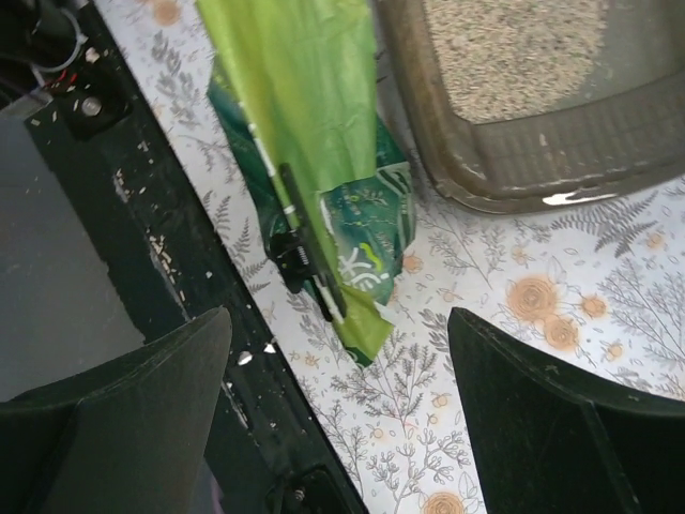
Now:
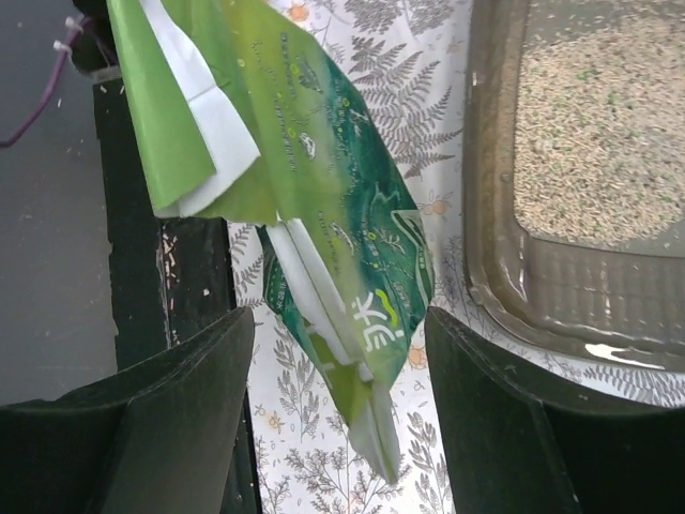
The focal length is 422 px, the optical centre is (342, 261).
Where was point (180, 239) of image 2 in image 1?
[167, 236]
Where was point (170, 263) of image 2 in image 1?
[167, 261]
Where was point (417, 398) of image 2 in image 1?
[423, 297]
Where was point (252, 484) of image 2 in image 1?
[310, 417]
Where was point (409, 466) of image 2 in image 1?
[434, 353]
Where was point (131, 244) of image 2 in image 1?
[123, 257]
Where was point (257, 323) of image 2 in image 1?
[264, 286]
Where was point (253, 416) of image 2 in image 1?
[290, 362]
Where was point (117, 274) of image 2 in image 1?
[122, 288]
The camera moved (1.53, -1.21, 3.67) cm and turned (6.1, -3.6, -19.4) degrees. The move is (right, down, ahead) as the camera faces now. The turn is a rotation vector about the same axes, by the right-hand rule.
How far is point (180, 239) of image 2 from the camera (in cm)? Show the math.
In image 1: (167, 236)
Lens distortion: small
Corrected for the turn = (167, 236) rotated by (-6.1, 3.6, 19.4) degrees = (208, 230)
Disparity in x = 208 - 180 = 28 px
Pixels from centre = 208 - 342 = -134 px
Depth = (focal length × move right - pixels from centre × move ahead) / disparity = (422 × 1.53 - (-134) × 3.67) / 28 = (645.66 - (-491.78)) / 28 = 1137.44 / 28 = 40.6 cm
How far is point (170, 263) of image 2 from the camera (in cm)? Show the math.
In image 1: (167, 261)
Lens distortion: small
Corrected for the turn = (167, 261) rotated by (-6.1, 3.6, 19.4) degrees = (199, 252)
Disparity in x = 199 - 170 = 29 px
Pixels from centre = 199 - 342 = -143 px
Depth = (focal length × move right - pixels from centre × move ahead) / disparity = (422 × 1.53 - (-143) × 3.67) / 29 = (645.66 - (-524.81)) / 29 = 1170.47 / 29 = 40.4 cm
